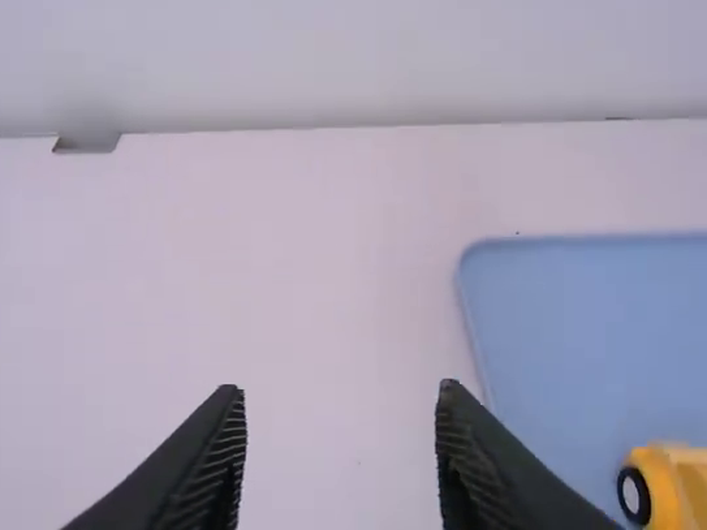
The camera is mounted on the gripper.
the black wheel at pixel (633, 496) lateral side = Right
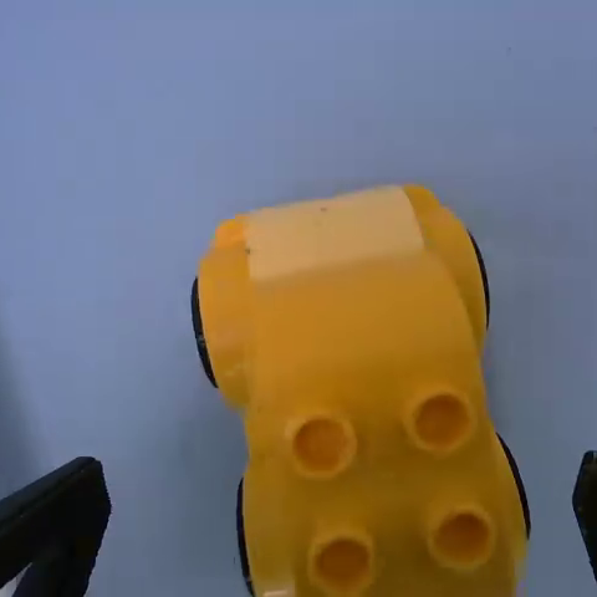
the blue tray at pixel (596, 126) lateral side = Right
